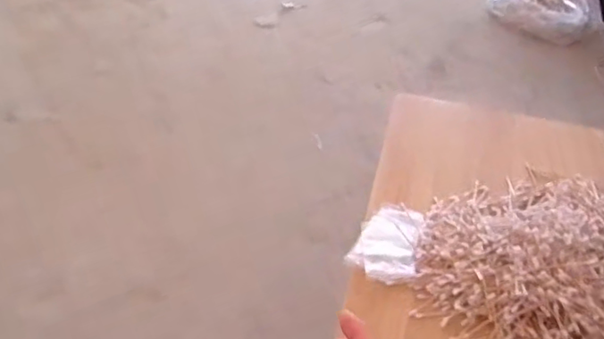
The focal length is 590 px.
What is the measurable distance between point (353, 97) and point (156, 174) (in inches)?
29.52

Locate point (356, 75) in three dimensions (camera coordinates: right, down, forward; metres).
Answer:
(0.201, -0.346, 2.168)

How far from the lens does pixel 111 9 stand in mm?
2441

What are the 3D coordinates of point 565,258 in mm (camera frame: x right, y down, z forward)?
(330, 112, 742)

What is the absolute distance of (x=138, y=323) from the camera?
1296 millimetres

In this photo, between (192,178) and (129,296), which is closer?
(129,296)

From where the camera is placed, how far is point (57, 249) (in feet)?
4.618

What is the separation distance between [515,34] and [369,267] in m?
2.010

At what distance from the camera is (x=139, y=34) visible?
2.354m

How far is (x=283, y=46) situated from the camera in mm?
2352

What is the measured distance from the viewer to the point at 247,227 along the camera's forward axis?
1579 mm

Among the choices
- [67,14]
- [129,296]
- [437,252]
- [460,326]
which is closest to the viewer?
[460,326]

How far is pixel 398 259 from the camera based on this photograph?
0.799 metres

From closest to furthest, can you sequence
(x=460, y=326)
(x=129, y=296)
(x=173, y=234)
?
(x=460, y=326) → (x=129, y=296) → (x=173, y=234)

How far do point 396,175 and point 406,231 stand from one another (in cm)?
13.7

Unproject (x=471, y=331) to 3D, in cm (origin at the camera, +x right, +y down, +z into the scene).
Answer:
(20.4, 19.5, 71.1)

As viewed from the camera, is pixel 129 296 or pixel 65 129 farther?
pixel 65 129

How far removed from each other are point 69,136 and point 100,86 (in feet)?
1.238

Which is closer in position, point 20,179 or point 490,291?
point 490,291

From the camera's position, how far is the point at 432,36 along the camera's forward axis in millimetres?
2514

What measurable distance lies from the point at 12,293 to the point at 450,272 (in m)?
1.004

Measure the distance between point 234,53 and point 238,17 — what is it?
0.281 metres

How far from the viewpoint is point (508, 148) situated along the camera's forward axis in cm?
102.5
